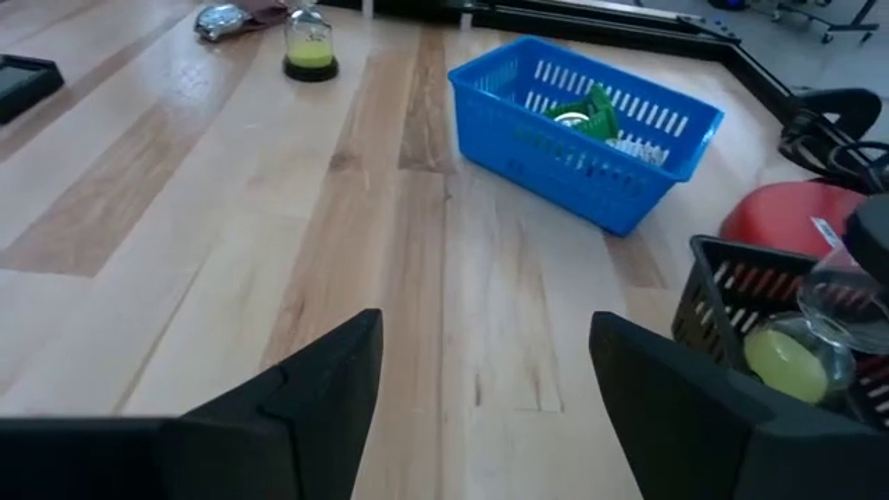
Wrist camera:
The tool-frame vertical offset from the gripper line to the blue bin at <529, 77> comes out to 6.1 centimetres up.
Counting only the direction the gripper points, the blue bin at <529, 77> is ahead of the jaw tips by 28.3 centimetres.
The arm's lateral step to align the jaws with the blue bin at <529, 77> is 5.5 centimetres right.
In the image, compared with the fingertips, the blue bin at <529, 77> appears higher.
